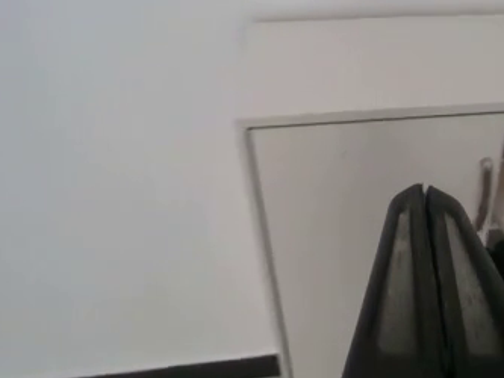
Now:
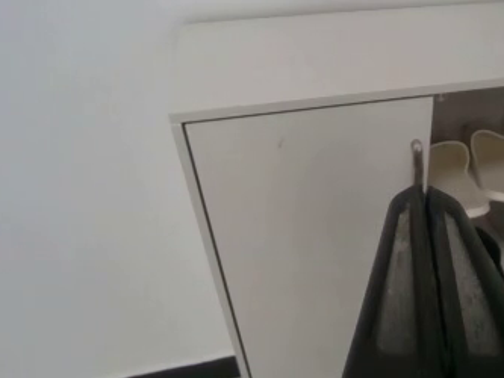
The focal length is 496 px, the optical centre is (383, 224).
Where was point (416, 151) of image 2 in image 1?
[486, 170]
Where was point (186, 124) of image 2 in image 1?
[251, 130]
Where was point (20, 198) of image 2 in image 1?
[85, 186]
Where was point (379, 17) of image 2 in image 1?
[452, 23]
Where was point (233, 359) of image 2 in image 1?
[276, 356]
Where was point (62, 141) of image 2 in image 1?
[128, 133]
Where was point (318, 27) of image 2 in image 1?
[389, 32]
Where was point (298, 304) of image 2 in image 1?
[348, 317]
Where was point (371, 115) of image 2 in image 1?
[442, 129]
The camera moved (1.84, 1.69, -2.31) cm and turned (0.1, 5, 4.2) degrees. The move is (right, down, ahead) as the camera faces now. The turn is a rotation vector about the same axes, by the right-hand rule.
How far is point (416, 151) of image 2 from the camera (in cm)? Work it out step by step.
In image 1: (486, 170)
Lens distortion: small
Without the rotation = (486, 170) rotated by (-0.1, -5, -4.2) degrees = (437, 166)
Parallax in x = 437 - 416 = 21 px
Pixels from centre = 437 - 383 = 54 px
Depth = (focal length × move right - pixels from centre × move ahead) / parallax = (496 × 1.84 - 54 × (-2.31)) / 21 = (912.64 - (-124.74)) / 21 = 1037.38 / 21 = 49.4 cm
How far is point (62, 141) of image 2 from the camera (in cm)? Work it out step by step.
In image 1: (128, 133)
Lens distortion: small
Without the rotation = (128, 133) rotated by (-0.1, -5, -4.2) degrees = (64, 151)
Parallax in y = 151 - 141 = 10 px
Pixels from centre = 151 - 224 = -73 px
Depth = (focal length × move down - pixels from centre × move ahead) / parallax = (496 × 1.69 - (-73) × (-2.31)) / 10 = (838.24 - 168.63) / 10 = 669.61 / 10 = 67.0 cm
